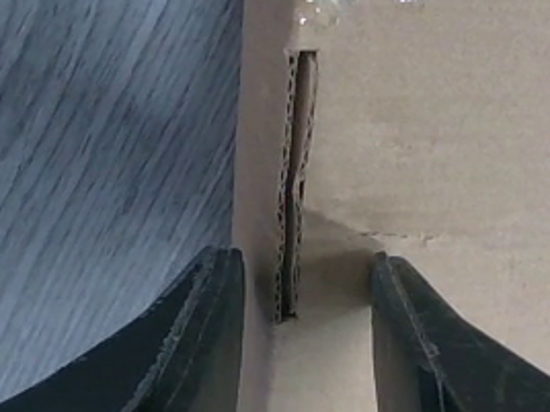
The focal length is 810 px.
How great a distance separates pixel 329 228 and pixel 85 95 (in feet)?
0.173

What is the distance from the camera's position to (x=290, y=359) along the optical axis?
15.1 cm

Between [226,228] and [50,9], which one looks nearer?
[50,9]

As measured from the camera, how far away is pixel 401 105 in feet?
0.448

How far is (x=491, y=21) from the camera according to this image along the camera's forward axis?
0.443ft

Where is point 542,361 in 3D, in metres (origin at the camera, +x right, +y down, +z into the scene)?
(0.058, 0.033, 0.171)

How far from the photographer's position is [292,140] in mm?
133

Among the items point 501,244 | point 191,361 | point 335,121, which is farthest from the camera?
point 501,244

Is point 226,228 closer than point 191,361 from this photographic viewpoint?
No

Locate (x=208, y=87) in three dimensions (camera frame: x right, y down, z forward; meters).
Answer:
(-0.013, -0.024, 0.159)

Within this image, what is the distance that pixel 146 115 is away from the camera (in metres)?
0.158

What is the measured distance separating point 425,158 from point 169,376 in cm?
7.1

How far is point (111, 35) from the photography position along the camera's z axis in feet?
0.493

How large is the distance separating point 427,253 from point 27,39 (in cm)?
8.3

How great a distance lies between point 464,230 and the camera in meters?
0.151

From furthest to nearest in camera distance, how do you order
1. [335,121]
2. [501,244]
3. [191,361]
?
[501,244]
[335,121]
[191,361]

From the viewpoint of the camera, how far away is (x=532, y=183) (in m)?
0.152

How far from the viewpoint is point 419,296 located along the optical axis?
11.5cm

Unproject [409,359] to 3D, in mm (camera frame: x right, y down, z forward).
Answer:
(16, 18, 93)

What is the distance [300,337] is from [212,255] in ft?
0.080

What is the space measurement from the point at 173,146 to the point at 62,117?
0.022 m

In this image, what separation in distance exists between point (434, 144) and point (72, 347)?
87 mm

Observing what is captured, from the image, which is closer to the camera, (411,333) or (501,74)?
(411,333)
